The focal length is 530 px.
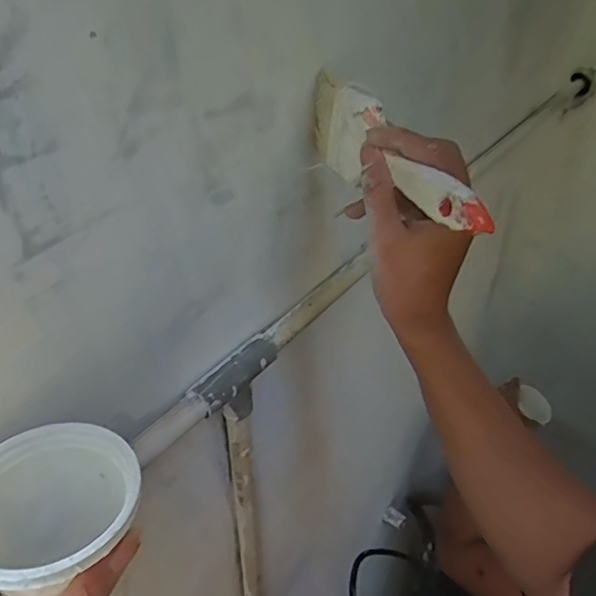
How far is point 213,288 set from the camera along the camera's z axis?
1.351ft

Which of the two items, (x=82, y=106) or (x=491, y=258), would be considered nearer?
(x=82, y=106)

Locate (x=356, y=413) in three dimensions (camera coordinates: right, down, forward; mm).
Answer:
(113, 220, 1017)

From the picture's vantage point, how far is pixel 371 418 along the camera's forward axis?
40.06 inches

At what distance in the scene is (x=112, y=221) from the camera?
12.51 inches

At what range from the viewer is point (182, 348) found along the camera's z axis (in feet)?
1.353

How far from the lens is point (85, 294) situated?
32.2 centimetres

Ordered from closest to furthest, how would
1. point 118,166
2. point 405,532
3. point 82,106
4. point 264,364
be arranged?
point 82,106 → point 118,166 → point 264,364 → point 405,532

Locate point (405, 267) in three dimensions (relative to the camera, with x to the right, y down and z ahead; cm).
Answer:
(6.7, -1.9, 33.2)

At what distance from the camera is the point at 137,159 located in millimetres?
317

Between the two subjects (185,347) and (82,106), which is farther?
(185,347)

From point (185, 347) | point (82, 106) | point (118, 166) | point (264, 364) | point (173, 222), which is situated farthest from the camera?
point (264, 364)

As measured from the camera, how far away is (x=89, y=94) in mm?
281

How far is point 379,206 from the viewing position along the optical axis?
13.23 inches

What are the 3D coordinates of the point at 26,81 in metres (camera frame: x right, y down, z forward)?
(-0.129, -0.103, 0.254)

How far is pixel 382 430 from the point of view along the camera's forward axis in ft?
3.368

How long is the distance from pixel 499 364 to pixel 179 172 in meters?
1.047

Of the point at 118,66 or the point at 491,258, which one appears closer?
the point at 118,66

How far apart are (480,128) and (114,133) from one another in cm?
76.0

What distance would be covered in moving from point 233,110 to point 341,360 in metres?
0.648

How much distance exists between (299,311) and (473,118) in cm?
57.9

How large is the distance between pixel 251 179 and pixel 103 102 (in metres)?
0.136

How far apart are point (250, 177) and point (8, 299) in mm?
191
